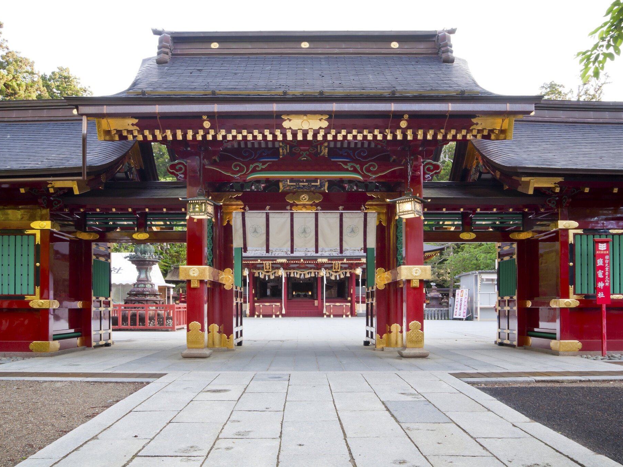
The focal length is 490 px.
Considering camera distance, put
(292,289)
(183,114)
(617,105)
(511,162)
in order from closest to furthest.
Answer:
(183,114)
(511,162)
(617,105)
(292,289)

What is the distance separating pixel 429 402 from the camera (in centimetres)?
514

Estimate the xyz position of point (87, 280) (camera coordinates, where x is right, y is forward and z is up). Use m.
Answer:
(-5.27, 11.38, -1.10)

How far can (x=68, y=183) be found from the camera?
8991 millimetres

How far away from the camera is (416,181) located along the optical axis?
9311 millimetres

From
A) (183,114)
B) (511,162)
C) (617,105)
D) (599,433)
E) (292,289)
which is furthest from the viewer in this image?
(292,289)

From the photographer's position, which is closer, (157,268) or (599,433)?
(599,433)

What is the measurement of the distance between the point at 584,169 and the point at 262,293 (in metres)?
26.4

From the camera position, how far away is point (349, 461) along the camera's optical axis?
3312 mm

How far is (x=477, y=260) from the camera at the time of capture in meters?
31.6

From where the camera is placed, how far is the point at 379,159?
9909 millimetres

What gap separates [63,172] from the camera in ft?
29.2

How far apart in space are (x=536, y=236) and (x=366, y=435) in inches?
331

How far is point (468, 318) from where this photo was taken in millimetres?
29895

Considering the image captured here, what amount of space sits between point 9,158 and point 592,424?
10673mm

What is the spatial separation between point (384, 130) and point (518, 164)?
2972 millimetres

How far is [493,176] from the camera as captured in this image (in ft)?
37.1

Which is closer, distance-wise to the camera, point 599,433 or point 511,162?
point 599,433

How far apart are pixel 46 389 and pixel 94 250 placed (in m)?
6.17

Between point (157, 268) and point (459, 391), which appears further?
point (157, 268)

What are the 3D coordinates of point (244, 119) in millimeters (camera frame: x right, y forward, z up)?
(-1155, 8356, 1948)

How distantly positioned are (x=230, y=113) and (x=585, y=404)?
251 inches

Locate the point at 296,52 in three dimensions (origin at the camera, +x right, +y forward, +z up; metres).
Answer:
(-0.36, 11.96, 4.43)
